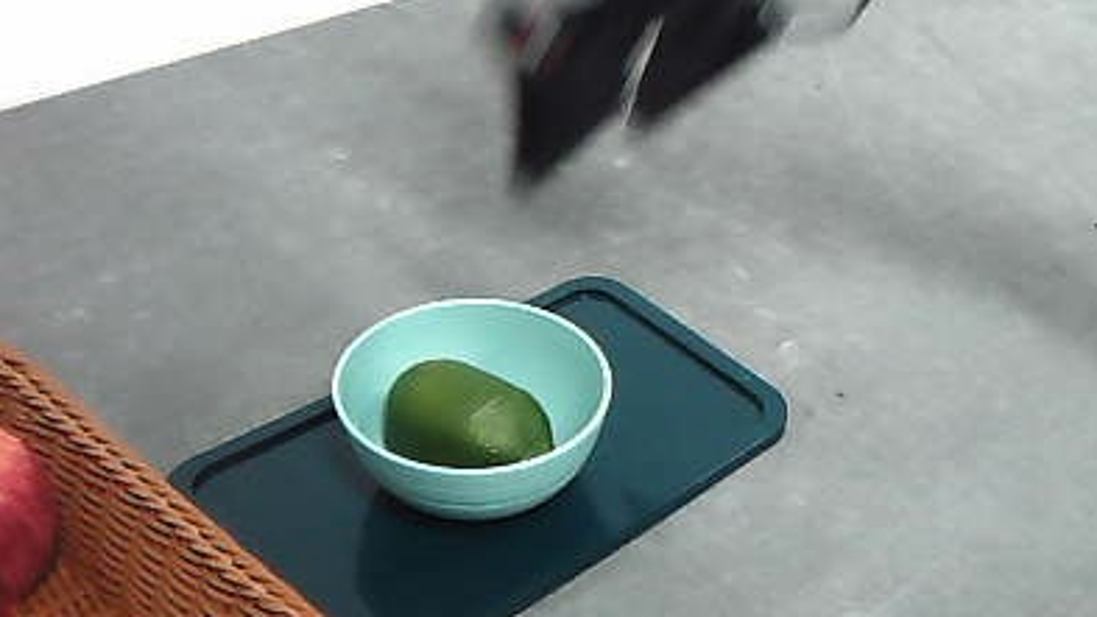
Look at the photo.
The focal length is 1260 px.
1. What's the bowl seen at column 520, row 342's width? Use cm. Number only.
12.0
